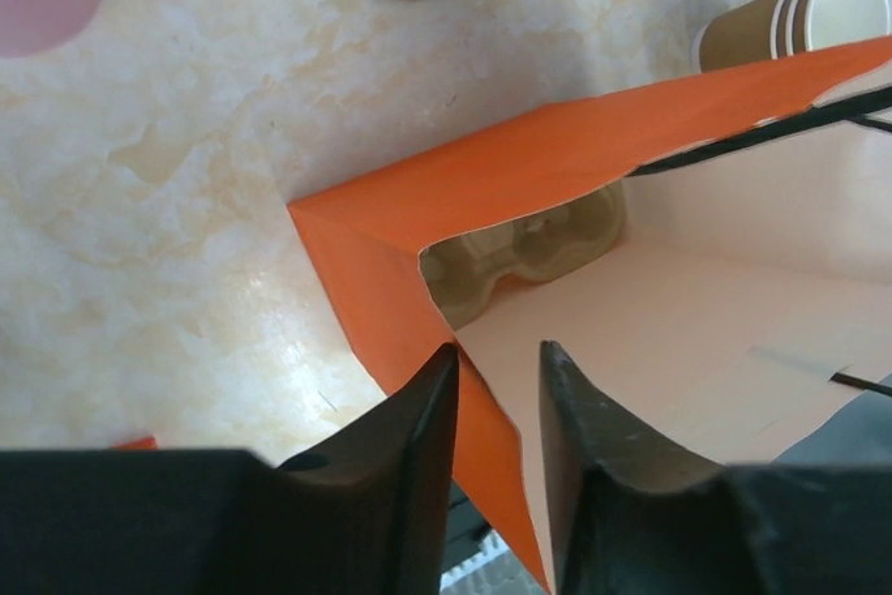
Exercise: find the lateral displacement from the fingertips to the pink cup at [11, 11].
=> Left by 0.241m
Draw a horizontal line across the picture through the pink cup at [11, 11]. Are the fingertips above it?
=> No
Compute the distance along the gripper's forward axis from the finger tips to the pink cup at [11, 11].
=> 0.198m
